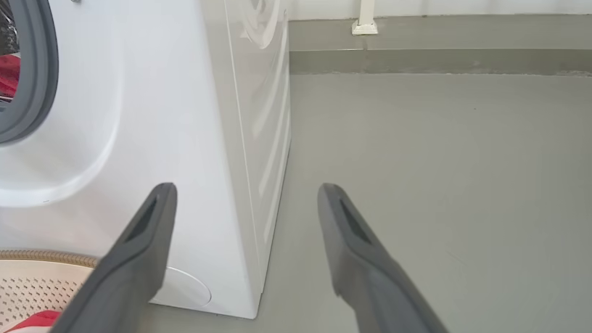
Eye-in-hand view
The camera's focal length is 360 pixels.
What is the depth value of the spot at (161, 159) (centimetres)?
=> ~28.6 cm.
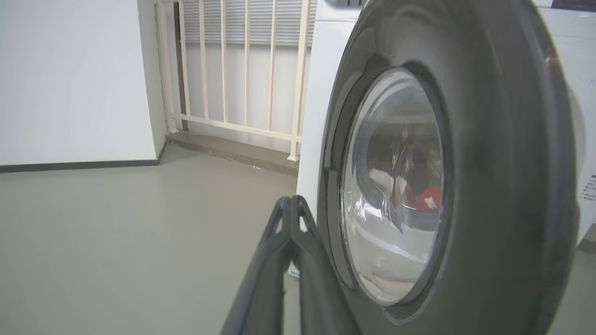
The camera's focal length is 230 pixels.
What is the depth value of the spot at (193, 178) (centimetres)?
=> ~127.4 cm.
